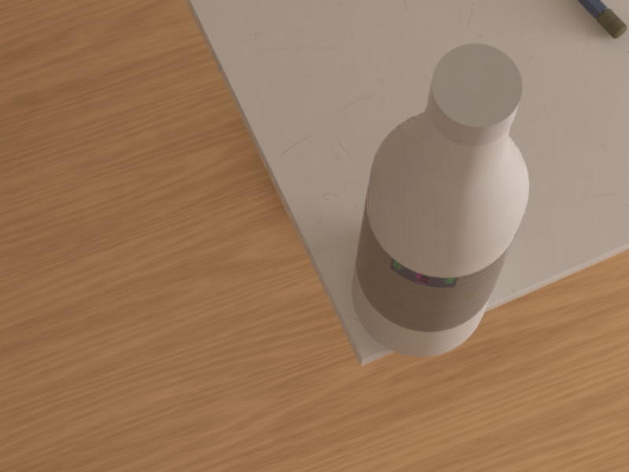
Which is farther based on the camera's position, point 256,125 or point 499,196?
point 256,125

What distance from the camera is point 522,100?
888mm

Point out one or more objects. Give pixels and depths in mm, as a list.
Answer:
- bottle (443,208): 694 mm

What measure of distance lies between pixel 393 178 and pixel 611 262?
0.325 m

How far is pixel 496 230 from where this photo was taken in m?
0.711

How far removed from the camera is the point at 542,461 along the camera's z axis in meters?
0.969

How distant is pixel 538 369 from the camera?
38.76 inches

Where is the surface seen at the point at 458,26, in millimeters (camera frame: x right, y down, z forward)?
(67, -97, 899)

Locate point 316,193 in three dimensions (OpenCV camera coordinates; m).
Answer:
(0.001, -0.019, 0.870)

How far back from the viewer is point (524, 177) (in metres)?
0.720

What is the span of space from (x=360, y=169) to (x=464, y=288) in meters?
0.135

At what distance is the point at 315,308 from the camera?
991 mm

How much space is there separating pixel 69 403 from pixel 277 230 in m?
0.139

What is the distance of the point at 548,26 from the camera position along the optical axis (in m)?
0.900

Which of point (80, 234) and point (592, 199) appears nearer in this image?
point (592, 199)

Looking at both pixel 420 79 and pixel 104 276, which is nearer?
pixel 420 79

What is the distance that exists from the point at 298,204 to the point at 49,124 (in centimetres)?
20.6

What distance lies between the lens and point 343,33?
896 mm
